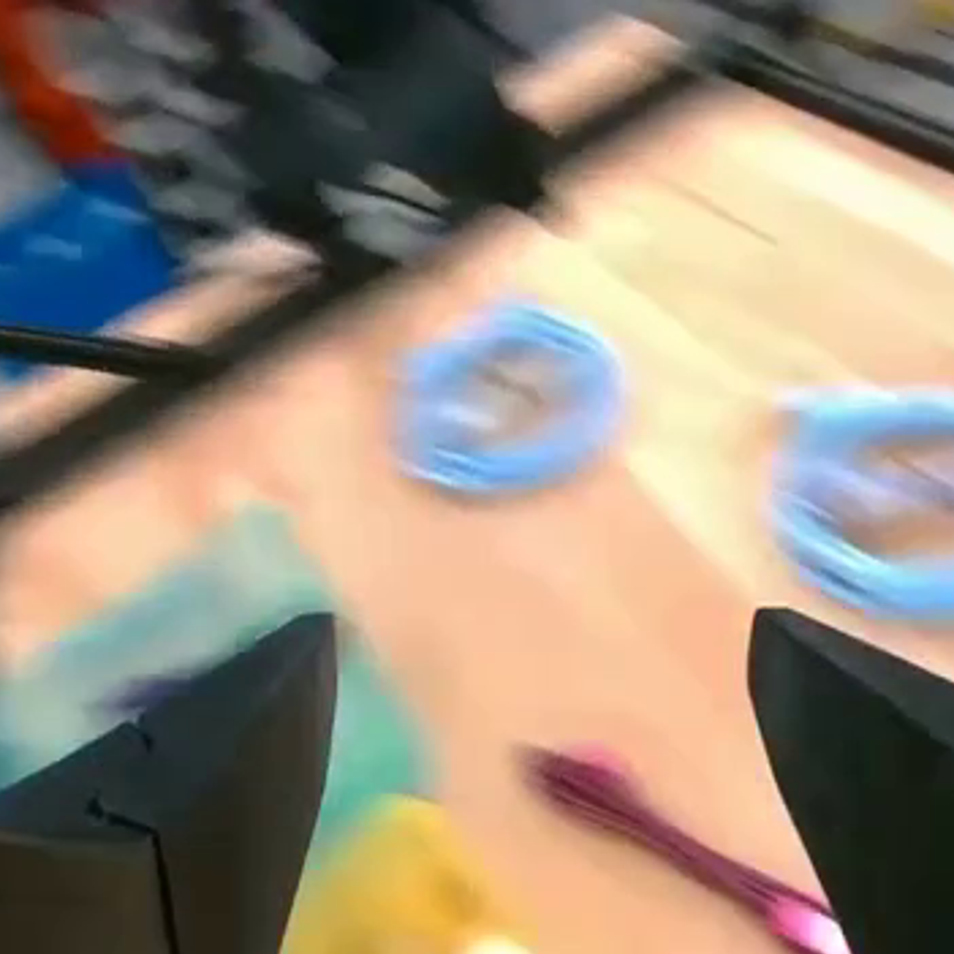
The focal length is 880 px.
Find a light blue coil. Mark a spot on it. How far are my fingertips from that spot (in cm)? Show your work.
Where the fingertips would meet: at (539, 644), depth ≈ 10.9 cm
Light blue coil: at (485, 471), depth ≈ 54.4 cm
Ahead = object depth - fingertip depth = 54.4 - 10.9 = 43.5 cm
Right of the fingertips ≈ 0.8 cm
Down from the fingertips ≈ -3.3 cm
Distance = √(ahead² + right² + down²) = √(43.5² + 0.8² + (-3.3)²) = 43.6 cm
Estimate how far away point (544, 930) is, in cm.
37.5
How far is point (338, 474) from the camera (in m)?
0.604
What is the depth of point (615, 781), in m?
0.396
